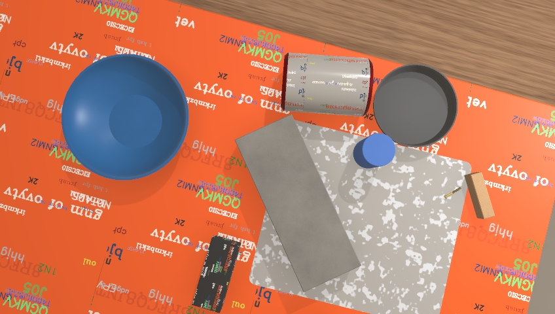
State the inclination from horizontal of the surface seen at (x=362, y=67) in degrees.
30°
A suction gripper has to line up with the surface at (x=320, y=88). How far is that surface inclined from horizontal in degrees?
20°
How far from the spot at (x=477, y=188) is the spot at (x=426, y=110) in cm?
12 centimetres
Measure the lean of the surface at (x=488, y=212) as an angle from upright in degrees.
90°
